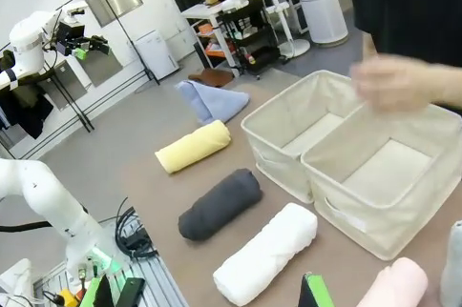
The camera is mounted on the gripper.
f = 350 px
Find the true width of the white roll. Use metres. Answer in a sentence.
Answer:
The real-world width of the white roll is close to 0.078 m.
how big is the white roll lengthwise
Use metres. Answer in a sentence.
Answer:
In the real world, the longest dimension of the white roll is about 0.220 m.
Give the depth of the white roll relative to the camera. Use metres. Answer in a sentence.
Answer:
The z-distance from the camera to the white roll is 0.608 m.
